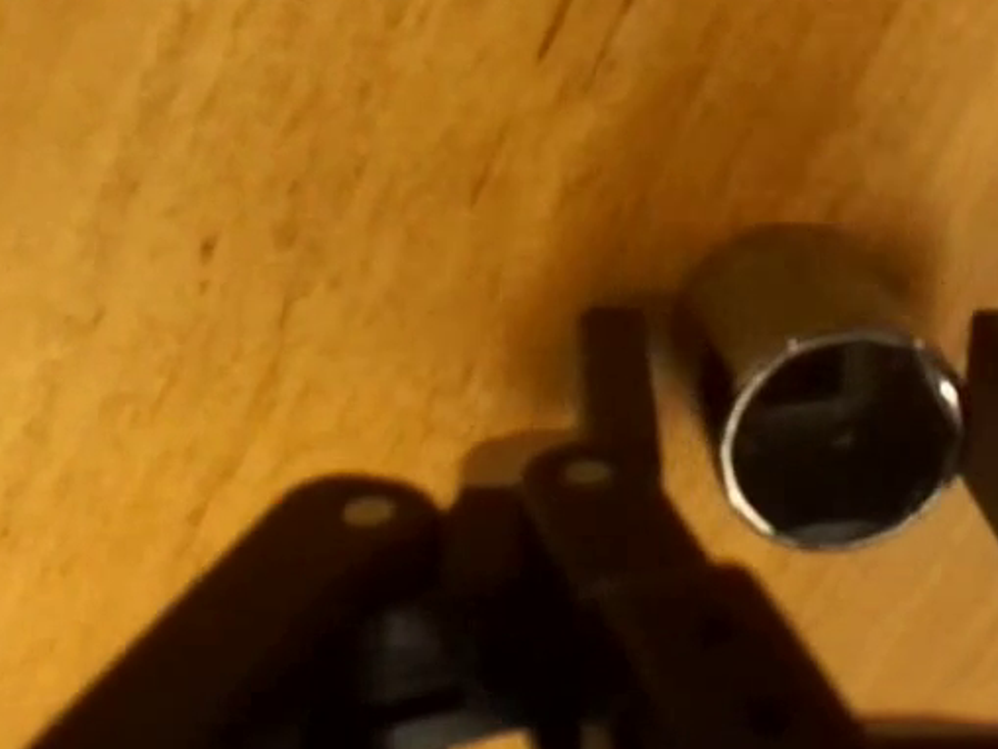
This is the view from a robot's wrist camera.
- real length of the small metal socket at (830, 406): 36 millimetres
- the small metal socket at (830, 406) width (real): 26 millimetres
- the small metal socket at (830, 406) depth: 158 millimetres
